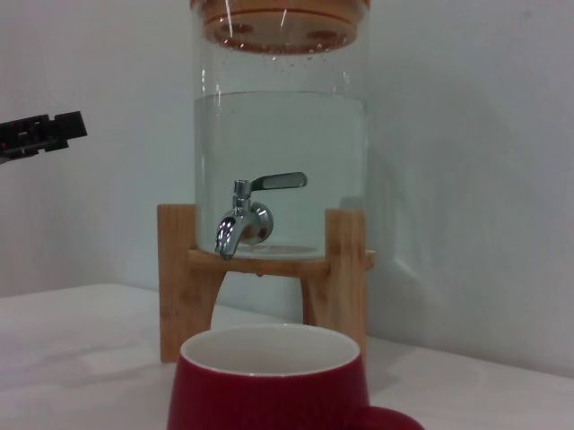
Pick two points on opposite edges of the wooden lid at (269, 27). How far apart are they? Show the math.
Real size ≈ 12.2 cm
Edge pixels: (204, 27), (357, 27)
Apparent size = 357 − 204 = 153 px
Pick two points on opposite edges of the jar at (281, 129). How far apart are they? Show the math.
Real size ≈ 14.2 cm
Edge pixels: (195, 129), (366, 129)
Apparent size = 366 − 195 = 171 px
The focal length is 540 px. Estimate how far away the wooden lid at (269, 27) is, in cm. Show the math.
Depth = focal length × real size / apparent size = 540 × 12.2 / 153 = 43.1 cm
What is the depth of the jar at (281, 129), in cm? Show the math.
Depth = focal length × real size / apparent size = 540 × 14.2 / 171 = 44.8 cm
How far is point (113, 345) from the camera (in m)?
0.550
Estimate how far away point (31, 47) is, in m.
0.977
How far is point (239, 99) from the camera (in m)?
0.418
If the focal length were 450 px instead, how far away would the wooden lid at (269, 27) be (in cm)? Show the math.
Depth = focal length × real size / apparent size = 450 × 12.2 / 153 = 35.9 cm
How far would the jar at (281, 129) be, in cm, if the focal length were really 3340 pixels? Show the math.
Depth = focal length × real size / apparent size = 3340 × 14.2 / 171 = 277.4 cm
